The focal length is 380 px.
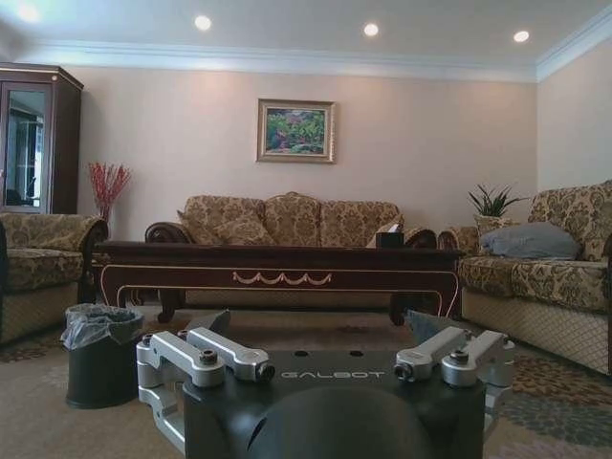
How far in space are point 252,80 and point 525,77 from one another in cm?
293.1

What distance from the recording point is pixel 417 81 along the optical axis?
155.82 inches

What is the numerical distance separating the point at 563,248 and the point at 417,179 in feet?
6.175

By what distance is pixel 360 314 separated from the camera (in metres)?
2.816

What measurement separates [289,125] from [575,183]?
9.122 feet

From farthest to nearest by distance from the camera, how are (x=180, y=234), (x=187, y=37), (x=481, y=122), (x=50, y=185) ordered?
(x=481, y=122) → (x=187, y=37) → (x=50, y=185) → (x=180, y=234)

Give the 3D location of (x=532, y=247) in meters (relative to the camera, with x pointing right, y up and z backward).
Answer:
(1.352, -0.087, -2.188)

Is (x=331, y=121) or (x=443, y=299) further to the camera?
(x=331, y=121)

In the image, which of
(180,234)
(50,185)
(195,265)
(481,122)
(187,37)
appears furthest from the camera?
(481,122)

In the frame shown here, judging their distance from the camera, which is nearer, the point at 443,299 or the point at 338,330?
the point at 443,299

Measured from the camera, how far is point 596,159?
3.254 metres

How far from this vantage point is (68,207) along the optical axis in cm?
359.6

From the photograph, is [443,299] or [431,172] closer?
[443,299]

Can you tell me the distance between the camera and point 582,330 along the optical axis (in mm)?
1549

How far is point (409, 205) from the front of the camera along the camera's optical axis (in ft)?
12.804

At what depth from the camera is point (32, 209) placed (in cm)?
338.1

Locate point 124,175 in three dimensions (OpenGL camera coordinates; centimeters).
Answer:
(-178.8, 57.4, -374.2)

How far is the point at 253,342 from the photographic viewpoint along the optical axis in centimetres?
196.5

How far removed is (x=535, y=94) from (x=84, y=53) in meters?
4.776

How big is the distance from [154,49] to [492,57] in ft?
11.613

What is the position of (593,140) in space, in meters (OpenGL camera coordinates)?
(2.575, 0.819, -3.283)

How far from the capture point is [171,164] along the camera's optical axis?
12.506 feet

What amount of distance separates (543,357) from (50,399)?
2064mm
